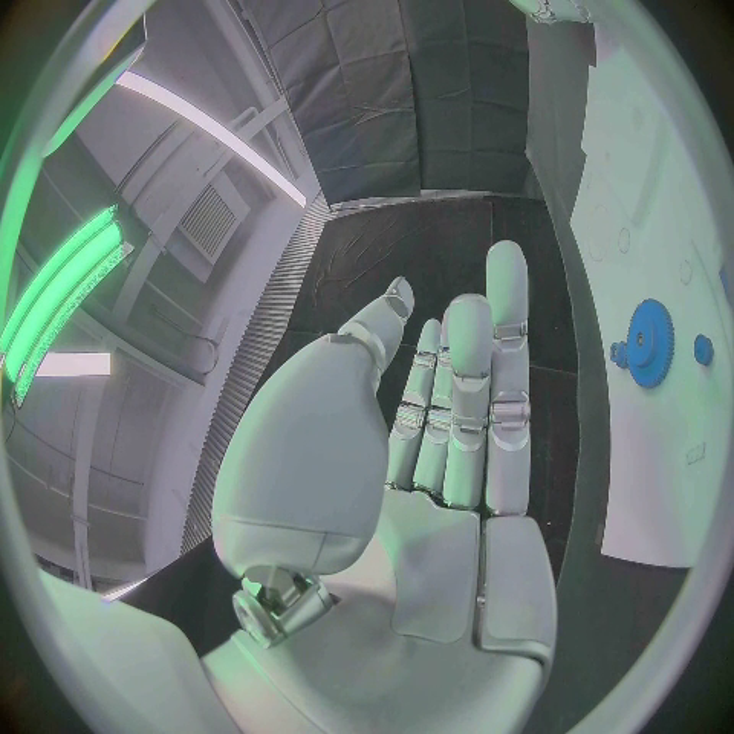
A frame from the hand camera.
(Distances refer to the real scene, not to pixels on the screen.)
Measured point to point, the spot at pixel <210, 268> and the spot at pixel <204, 202> are 43.1 centimeters apart.
Measured point to point, the spot at pixel <422, 156> and the spot at pixel <283, 286> are 99.4 centimeters apart.
Measured point to point, the spot at pixel <236, 279> and the spot at pixel <445, 285> are 152.1 centimeters apart.
When the spot at pixel <236, 279> and the spot at pixel <422, 156> are compared by distance to the camera, the closer is the spot at pixel <422, 156>.
